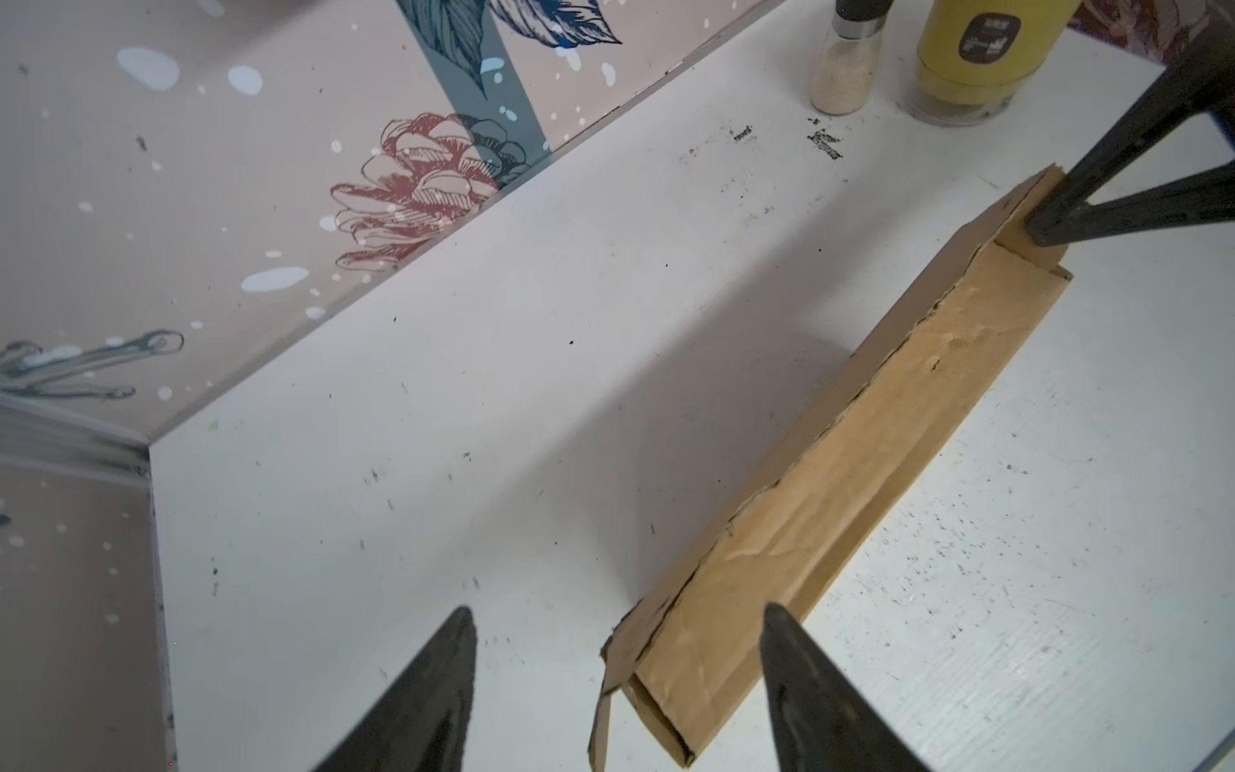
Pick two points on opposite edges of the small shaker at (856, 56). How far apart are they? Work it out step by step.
Actual size ≈ 5.8 cm
Edges: (822, 48), (878, 61)
Size in pixels = √((878 - 822)² + (61 - 48)²) = 57 px
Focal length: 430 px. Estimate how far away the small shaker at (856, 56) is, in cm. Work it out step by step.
Depth = focal length · actual size / size in pixels = 430 · 5.8 / 57 = 43.8 cm
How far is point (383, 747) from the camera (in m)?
0.06
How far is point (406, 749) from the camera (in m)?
0.07
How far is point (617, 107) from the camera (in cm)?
61.1
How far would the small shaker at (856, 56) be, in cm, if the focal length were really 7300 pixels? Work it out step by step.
Depth = focal length · actual size / size in pixels = 7300 · 5.8 / 57 = 742.8 cm
